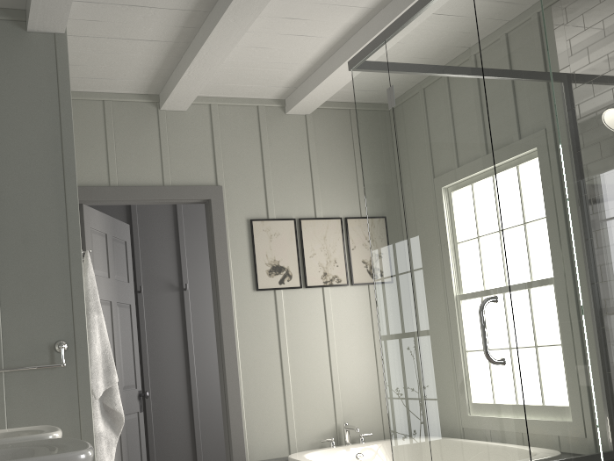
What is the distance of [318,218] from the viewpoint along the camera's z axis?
16.9 ft

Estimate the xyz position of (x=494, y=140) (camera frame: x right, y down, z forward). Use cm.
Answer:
(61, -29, 258)

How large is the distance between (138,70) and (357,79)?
159 cm

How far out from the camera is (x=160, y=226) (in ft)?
20.0

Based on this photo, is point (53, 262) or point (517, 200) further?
point (53, 262)

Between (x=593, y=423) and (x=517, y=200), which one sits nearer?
(x=593, y=423)

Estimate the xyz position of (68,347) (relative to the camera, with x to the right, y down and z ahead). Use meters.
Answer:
(-1.07, 0.52, 3.42)

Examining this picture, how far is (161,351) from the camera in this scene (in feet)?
19.4

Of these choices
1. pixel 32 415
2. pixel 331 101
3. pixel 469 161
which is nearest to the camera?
pixel 469 161

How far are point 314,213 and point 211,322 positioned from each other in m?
1.49

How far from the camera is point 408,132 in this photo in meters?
3.07

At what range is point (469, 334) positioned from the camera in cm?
272

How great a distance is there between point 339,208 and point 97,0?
7.29ft

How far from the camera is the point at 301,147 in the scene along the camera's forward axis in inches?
206

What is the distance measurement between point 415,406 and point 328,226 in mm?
2266

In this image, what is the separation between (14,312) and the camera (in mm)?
3355

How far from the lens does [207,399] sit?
5.97 m

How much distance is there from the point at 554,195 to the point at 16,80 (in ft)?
8.08

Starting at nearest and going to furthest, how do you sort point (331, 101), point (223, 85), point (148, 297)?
1. point (223, 85)
2. point (331, 101)
3. point (148, 297)

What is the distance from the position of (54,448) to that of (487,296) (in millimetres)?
1464

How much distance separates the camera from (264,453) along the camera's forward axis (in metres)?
4.73

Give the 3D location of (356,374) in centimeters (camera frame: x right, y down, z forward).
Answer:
(32, 95, 507)

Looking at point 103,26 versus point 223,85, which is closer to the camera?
point 103,26
